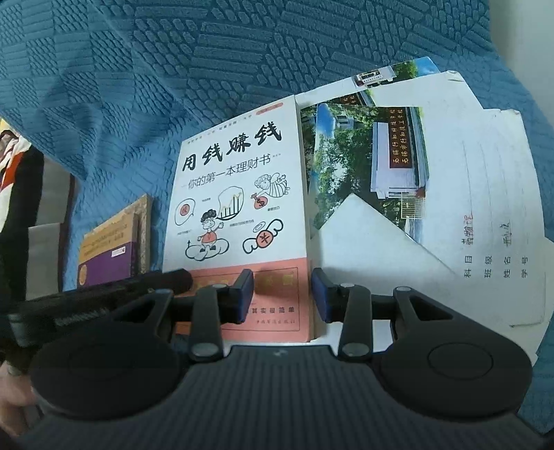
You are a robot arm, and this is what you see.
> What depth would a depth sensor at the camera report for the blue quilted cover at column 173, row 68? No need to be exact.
19 centimetres
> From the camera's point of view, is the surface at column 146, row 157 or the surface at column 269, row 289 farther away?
The surface at column 146, row 157
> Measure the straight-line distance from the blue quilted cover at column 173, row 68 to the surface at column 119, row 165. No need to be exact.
23 centimetres
